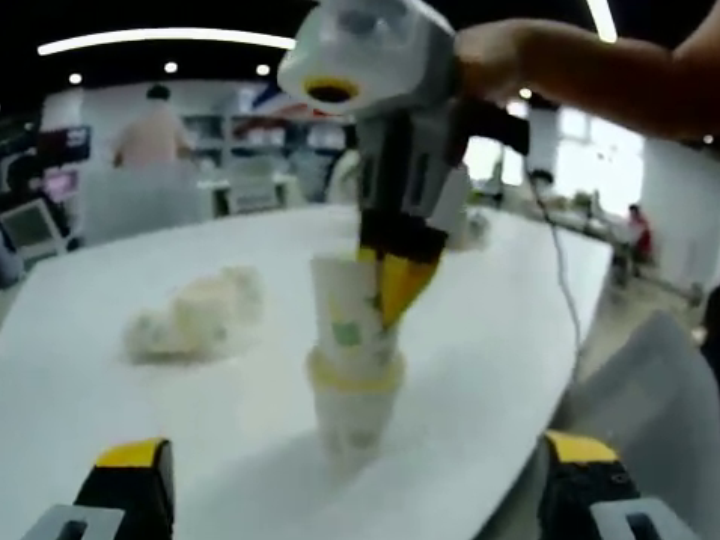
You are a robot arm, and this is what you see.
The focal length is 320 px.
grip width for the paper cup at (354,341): 4.3 centimeters
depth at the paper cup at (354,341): 20.5 centimeters
